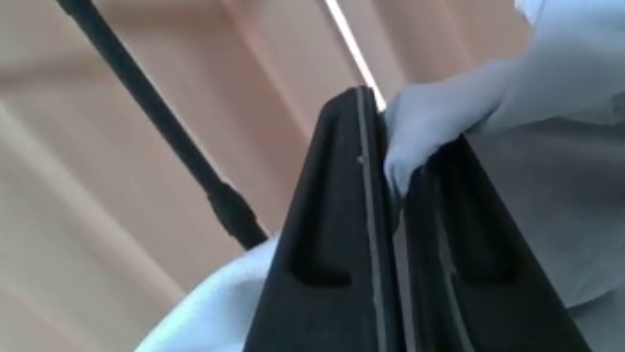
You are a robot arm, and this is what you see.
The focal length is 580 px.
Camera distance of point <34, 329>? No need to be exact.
103 cm
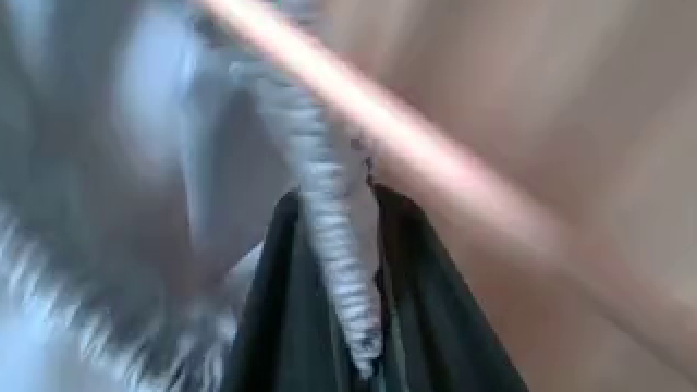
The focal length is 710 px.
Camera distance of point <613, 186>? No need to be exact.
69 cm
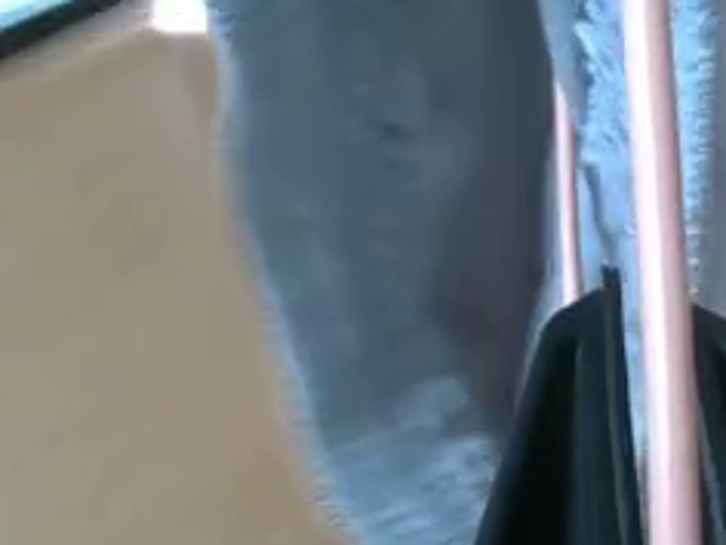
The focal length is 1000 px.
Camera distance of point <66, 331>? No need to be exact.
145 cm
